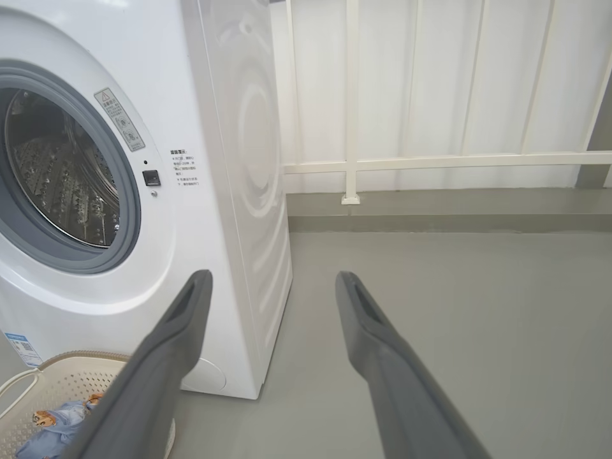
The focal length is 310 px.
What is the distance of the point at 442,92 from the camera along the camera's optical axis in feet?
3.887

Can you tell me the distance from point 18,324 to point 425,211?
1.262m

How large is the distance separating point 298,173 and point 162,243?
39.08 inches

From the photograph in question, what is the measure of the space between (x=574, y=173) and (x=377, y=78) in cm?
85.4

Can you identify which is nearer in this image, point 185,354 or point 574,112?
point 185,354

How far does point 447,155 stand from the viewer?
1269 mm

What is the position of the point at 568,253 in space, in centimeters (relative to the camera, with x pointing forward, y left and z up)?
(103.3, -79.6, -7.5)

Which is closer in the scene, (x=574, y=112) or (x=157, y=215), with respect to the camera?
(x=157, y=215)

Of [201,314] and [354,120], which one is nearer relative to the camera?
[201,314]

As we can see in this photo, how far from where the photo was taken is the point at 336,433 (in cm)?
54.2

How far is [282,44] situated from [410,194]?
2.533 feet

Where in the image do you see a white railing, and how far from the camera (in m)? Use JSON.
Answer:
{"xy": [463, 159], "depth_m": 1.237}

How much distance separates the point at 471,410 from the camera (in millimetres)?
571

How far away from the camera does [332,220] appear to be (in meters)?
1.255

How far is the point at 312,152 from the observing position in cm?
133.5

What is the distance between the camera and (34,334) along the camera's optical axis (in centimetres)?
58.1

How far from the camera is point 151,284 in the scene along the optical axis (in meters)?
0.495

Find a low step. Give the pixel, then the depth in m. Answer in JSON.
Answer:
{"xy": [482, 220], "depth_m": 1.173}

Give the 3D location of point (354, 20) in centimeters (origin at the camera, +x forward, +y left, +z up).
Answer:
(107.8, -15.2, 67.2)
